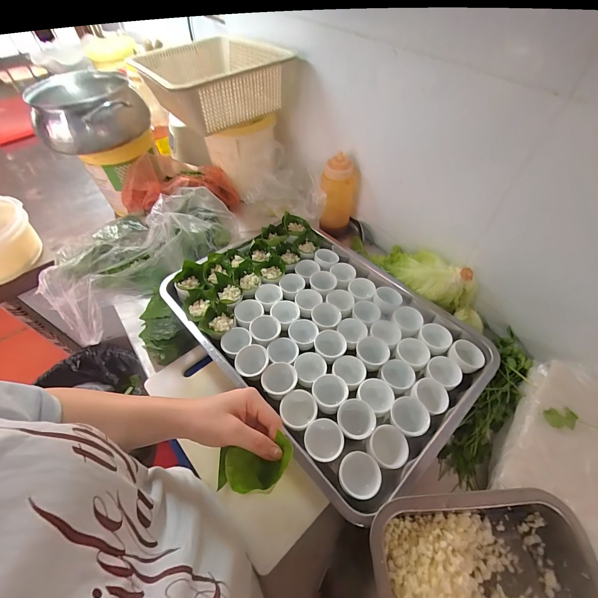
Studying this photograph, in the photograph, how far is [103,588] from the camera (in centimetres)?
17.6

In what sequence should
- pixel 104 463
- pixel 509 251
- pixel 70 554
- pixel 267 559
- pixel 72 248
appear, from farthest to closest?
pixel 72 248, pixel 509 251, pixel 267 559, pixel 104 463, pixel 70 554

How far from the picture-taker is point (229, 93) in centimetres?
54.8

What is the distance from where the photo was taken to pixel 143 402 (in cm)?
32.8

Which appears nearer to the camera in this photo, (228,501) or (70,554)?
(70,554)

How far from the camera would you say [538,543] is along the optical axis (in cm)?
31.4

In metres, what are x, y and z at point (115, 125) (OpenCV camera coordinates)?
(-0.403, -0.382, 0.662)

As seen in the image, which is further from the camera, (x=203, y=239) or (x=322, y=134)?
(x=322, y=134)

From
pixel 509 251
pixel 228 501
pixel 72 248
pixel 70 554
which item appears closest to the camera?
pixel 70 554

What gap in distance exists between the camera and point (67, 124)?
60.3cm

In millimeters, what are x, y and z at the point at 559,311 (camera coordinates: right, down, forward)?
(447, 22, 517)

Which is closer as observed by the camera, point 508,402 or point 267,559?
point 267,559

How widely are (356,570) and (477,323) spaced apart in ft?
1.33

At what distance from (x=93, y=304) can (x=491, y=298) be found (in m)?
0.71

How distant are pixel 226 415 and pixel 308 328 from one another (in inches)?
9.76

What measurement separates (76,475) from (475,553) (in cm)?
37.1

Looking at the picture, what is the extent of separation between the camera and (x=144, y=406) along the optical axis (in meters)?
0.32

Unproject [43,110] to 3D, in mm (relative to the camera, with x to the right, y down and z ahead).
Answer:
(-499, -368, 588)

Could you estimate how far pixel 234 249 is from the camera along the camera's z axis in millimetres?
610

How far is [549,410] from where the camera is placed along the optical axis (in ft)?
1.30

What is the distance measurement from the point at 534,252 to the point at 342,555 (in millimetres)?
516

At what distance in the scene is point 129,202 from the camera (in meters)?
0.71

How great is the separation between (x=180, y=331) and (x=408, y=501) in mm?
399
